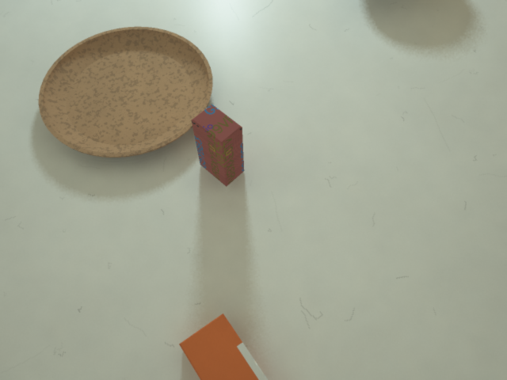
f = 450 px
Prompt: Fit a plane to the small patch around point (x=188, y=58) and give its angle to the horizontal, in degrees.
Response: 30

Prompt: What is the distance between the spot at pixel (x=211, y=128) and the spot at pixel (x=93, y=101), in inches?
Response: 5.2

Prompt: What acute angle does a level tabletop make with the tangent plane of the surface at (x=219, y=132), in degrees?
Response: 0

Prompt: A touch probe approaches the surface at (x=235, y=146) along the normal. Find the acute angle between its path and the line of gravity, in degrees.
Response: 90

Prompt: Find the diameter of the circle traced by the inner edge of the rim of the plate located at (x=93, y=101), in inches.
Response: 5.1

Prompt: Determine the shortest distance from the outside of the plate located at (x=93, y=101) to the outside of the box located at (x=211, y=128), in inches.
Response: 0.9

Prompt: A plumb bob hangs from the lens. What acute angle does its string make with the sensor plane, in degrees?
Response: 60

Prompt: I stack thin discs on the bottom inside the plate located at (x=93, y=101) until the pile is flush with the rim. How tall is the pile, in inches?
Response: 0.4

